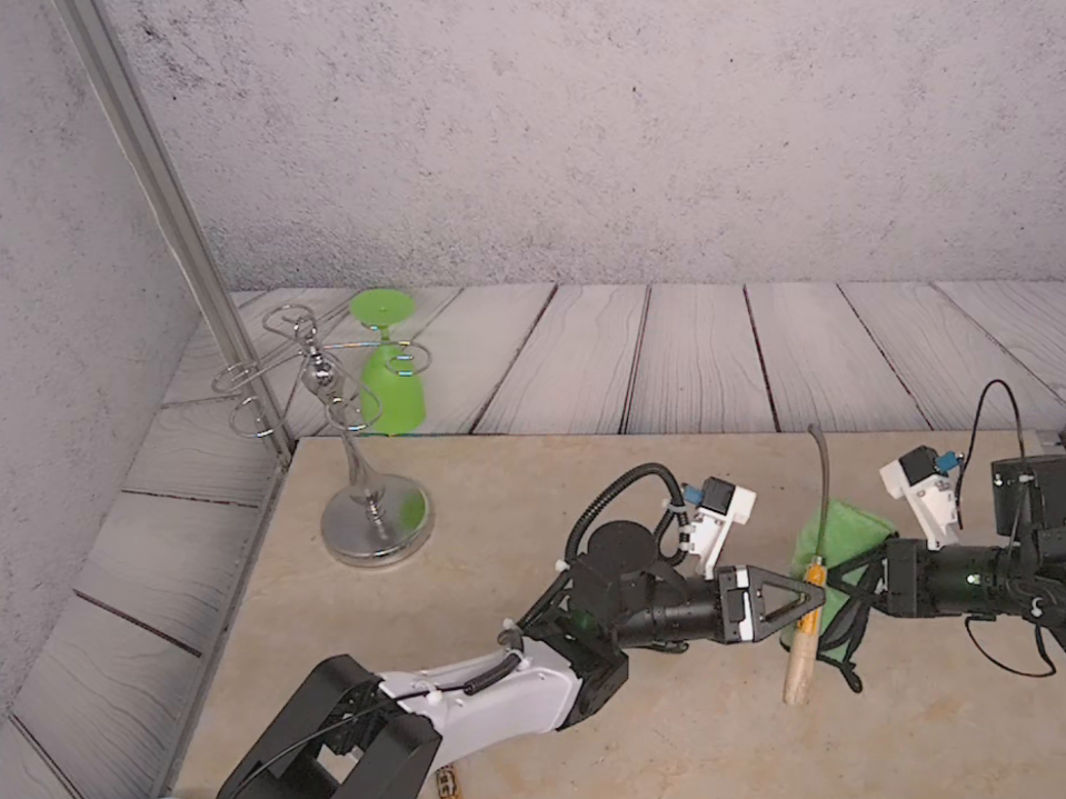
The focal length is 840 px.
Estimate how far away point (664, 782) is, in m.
0.905
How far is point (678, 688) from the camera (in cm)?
98.1
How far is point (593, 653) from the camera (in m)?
0.695
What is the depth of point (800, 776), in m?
0.912
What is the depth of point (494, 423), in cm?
125.7
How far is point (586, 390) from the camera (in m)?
1.210
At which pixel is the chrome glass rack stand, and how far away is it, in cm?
(382, 522), 113.5 cm
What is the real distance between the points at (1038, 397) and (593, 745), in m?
0.820
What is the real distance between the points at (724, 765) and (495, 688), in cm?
42.1
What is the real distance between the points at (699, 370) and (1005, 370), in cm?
43.4
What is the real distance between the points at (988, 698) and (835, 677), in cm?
30.6
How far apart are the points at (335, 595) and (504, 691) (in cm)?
57.5
